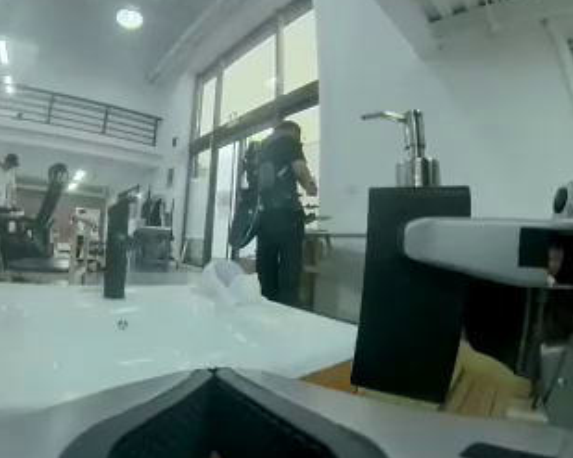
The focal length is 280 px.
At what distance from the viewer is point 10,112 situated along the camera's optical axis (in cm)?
352.0

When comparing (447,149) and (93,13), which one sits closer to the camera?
(447,149)

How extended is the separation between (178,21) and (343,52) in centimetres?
386.8

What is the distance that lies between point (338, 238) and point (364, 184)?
569 mm

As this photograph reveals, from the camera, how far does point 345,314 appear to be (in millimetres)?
2551

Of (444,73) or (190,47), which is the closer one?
(444,73)

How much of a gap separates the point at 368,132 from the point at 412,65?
74.9 cm

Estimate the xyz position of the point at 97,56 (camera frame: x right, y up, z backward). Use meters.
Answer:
(-3.844, 3.884, -4.595)

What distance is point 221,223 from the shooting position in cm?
476.2

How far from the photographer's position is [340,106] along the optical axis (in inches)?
115.75

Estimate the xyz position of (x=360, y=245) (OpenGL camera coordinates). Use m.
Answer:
(0.661, -0.145, -2.556)

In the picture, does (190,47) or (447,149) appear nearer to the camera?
(447,149)

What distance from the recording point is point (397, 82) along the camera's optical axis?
8.267 feet

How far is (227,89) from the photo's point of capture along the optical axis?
4963 millimetres

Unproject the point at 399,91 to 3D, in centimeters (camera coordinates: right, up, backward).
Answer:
(108.8, 124.6, -250.6)

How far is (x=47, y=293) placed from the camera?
357 mm

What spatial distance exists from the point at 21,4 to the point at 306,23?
18.032ft

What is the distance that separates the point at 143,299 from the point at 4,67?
6818 mm

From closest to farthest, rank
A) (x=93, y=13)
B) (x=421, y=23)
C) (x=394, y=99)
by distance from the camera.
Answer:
1. (x=421, y=23)
2. (x=394, y=99)
3. (x=93, y=13)

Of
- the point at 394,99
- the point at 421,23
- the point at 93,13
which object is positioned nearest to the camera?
the point at 421,23

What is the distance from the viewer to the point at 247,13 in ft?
13.393

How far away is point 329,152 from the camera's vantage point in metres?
3.009

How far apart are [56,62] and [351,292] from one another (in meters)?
6.697
